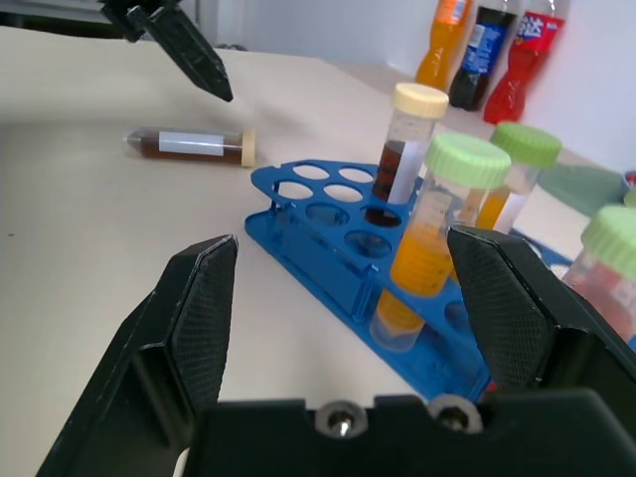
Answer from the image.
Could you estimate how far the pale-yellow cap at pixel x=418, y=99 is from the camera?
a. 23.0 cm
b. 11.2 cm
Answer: a
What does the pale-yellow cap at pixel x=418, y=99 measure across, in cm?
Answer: 3.2 cm
